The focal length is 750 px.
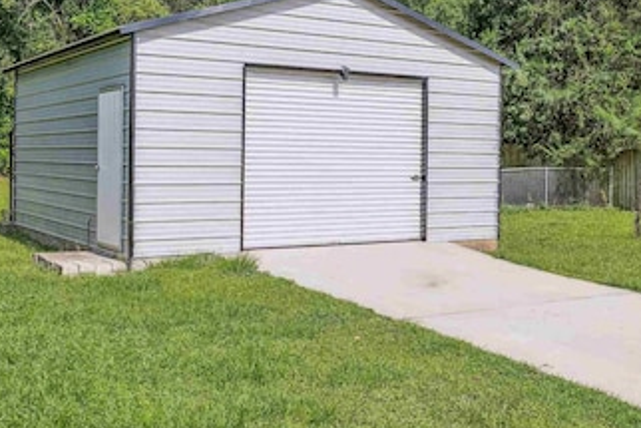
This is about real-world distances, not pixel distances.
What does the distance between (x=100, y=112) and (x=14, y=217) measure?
3901 millimetres

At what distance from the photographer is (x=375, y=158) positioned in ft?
29.6

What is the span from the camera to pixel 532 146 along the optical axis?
18.1m

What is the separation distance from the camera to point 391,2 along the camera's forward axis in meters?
8.75

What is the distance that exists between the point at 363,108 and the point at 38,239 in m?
4.71

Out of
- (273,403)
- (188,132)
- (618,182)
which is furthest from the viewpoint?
(618,182)

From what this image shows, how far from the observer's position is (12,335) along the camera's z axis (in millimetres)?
4747

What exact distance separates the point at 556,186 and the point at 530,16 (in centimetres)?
440

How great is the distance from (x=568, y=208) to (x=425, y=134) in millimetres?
8720

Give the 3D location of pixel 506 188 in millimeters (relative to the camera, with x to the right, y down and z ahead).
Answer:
(4360, -625, 17500)

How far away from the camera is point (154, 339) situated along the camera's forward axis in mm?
4753

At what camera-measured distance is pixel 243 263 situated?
291 inches

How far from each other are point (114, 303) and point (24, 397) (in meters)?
2.20

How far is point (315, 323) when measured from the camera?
5.30 m

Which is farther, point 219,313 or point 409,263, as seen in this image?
point 409,263

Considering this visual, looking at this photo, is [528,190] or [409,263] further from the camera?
[528,190]

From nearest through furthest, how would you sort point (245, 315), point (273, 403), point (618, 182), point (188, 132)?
point (273, 403), point (245, 315), point (188, 132), point (618, 182)

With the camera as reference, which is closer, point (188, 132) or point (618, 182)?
point (188, 132)

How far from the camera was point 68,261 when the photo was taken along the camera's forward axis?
7.33 metres

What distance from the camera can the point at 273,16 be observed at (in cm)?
819

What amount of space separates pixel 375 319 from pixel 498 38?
15168 millimetres

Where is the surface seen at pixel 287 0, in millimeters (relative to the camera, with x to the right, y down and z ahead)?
(-367, -2390, 8223)

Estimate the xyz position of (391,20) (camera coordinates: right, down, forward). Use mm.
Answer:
(859, -2348, 8923)
